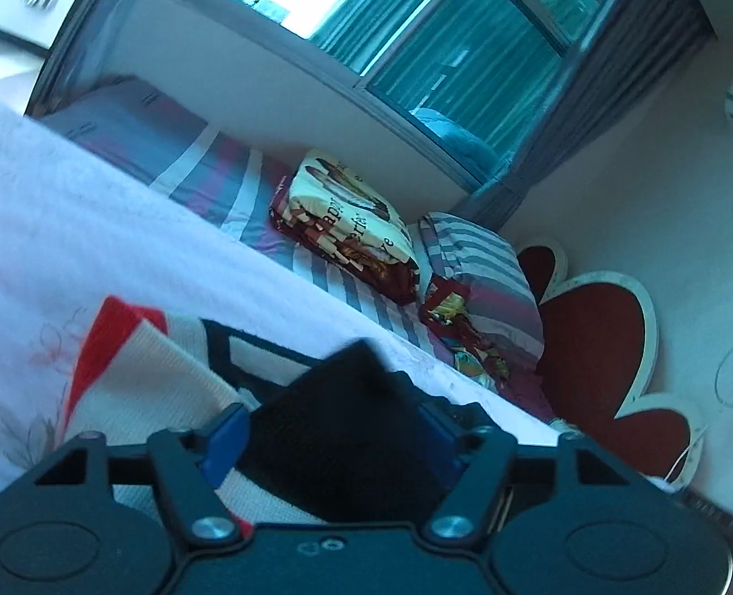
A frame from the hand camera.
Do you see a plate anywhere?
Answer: No
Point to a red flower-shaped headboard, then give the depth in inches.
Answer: (600, 338), 54.9 inches
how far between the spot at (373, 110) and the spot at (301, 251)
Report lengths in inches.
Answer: 32.3 inches
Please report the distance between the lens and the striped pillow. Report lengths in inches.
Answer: 55.4 inches
